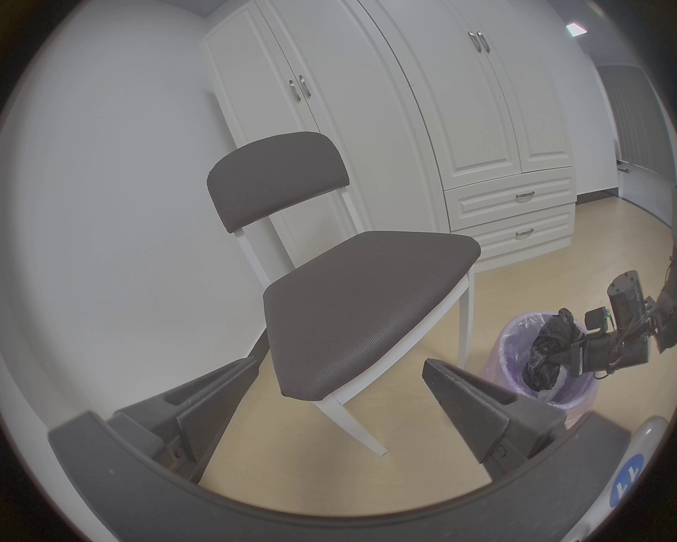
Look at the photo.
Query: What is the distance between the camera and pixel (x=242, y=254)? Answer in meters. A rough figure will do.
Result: 0.90 meters or so.
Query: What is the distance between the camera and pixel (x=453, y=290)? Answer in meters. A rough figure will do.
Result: 0.28 meters or so.
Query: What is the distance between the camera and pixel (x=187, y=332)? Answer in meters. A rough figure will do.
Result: 0.55 meters or so.
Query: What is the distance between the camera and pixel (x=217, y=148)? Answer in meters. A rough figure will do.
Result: 0.80 meters or so.
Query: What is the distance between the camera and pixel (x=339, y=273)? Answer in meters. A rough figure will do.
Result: 0.36 meters or so.
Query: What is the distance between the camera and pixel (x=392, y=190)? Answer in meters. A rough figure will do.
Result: 0.70 meters or so.
